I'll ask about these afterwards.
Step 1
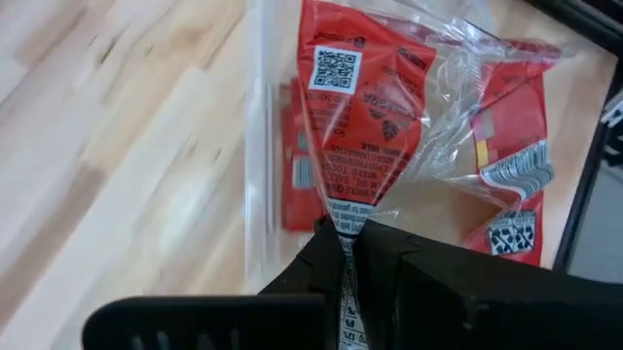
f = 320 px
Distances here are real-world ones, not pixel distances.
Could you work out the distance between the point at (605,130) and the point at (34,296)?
29.7 in
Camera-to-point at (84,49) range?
15.1 in
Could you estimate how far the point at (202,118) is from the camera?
15.2 in
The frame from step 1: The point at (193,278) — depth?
13.4 in
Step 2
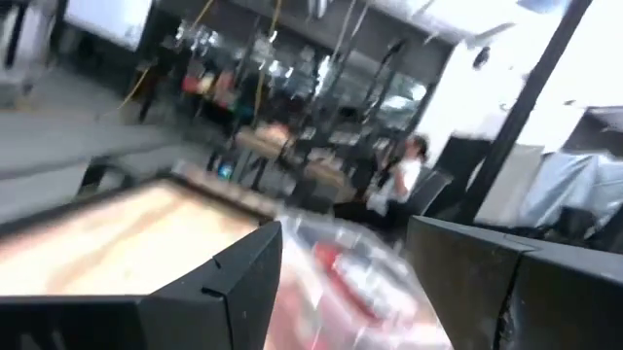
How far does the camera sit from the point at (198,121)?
152.9 in
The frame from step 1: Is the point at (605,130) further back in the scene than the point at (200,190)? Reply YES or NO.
YES
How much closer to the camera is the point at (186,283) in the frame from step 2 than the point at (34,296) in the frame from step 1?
9.9 in
